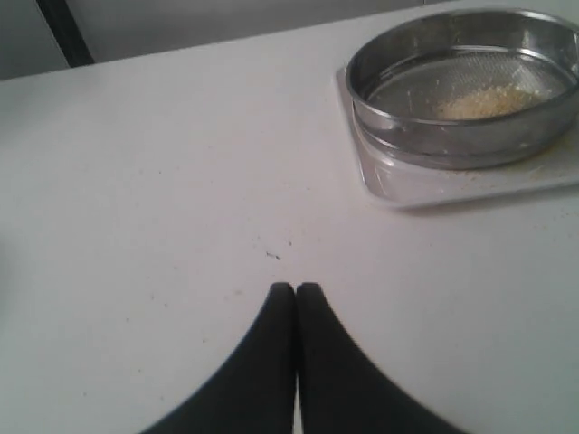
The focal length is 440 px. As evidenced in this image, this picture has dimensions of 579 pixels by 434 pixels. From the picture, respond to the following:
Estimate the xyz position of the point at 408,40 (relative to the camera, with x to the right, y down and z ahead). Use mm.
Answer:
(132, -172, 492)

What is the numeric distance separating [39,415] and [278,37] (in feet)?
1.842

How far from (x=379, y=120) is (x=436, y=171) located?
6.3 centimetres

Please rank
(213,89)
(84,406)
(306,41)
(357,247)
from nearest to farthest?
(84,406) → (357,247) → (213,89) → (306,41)

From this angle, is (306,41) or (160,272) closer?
(160,272)

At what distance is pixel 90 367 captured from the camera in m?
0.284

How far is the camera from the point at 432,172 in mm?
371

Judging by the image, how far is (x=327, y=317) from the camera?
9.6 cm

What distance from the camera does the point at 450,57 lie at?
50.1cm

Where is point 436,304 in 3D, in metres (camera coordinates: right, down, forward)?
(0.093, 0.067, 0.280)

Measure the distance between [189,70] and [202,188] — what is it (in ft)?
0.922

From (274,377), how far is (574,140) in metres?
0.386

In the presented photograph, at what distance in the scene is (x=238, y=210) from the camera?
0.381m

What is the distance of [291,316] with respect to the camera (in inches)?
3.77

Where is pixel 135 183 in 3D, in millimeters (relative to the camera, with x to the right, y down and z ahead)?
(-149, -13, 436)

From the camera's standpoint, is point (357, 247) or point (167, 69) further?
point (167, 69)

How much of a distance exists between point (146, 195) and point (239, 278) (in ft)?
0.493

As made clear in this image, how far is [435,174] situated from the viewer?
0.369 m

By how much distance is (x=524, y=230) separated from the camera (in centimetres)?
31.5

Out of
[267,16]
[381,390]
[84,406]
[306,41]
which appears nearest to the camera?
[381,390]

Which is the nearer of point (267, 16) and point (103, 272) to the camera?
point (103, 272)

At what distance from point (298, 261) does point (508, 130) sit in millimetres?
183

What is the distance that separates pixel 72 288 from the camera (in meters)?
0.340
